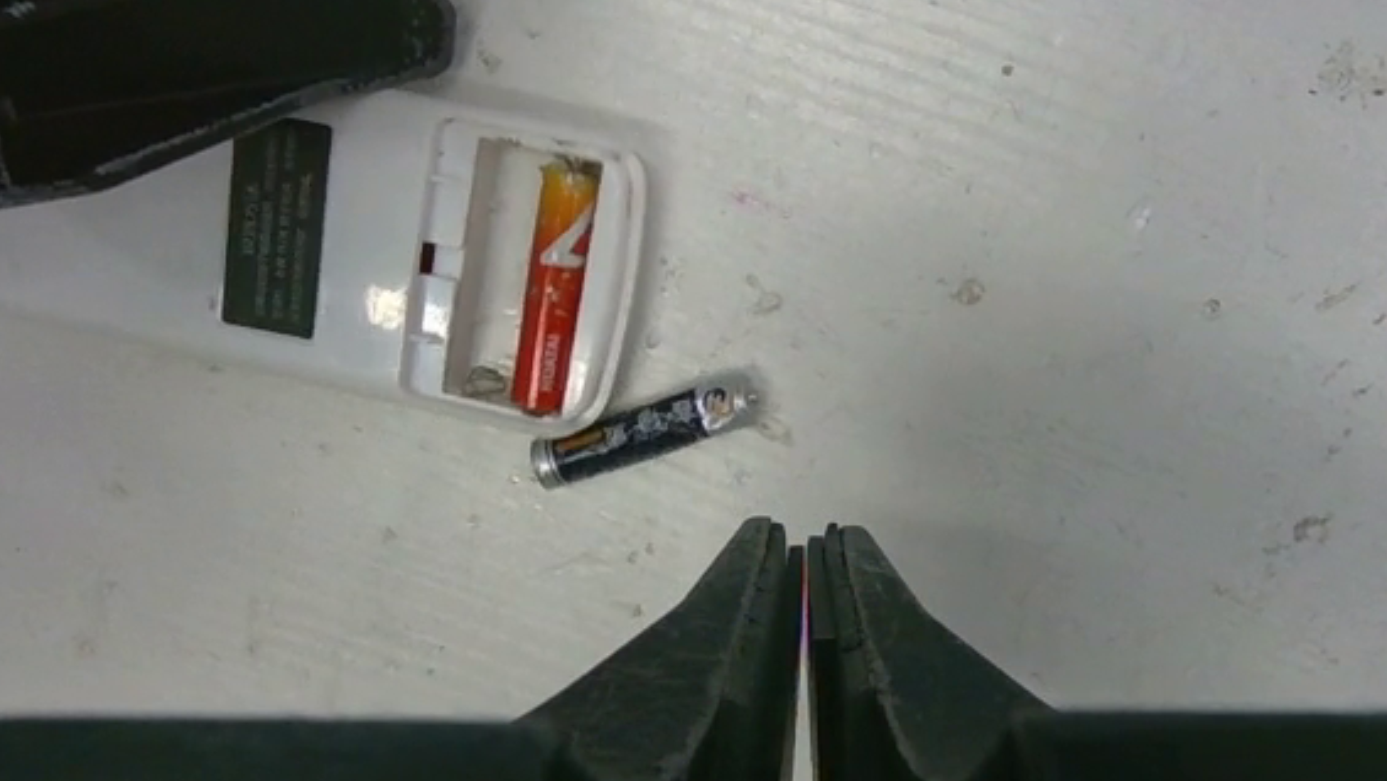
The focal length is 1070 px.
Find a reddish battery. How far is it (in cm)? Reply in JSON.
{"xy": [565, 175], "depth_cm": 18.6}
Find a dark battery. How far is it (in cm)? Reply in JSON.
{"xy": [703, 411], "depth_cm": 19.4}
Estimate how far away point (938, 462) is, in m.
0.201
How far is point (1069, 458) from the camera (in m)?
0.199
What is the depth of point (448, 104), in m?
0.187
